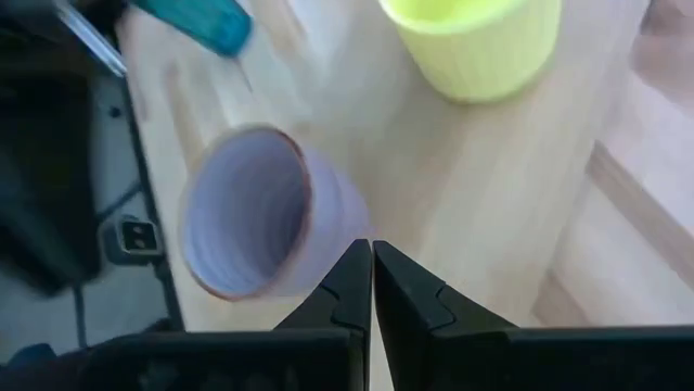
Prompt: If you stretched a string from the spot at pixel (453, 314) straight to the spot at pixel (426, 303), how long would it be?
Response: Roughly 0.6 cm.

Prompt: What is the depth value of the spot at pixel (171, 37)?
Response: 51.0 cm, roughly.

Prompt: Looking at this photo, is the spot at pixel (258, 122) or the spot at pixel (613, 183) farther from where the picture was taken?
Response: The spot at pixel (258, 122), I'd say.

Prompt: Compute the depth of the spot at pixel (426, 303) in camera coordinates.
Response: It's roughly 6.9 cm from the lens.

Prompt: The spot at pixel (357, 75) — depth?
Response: Estimated at 28.0 cm.

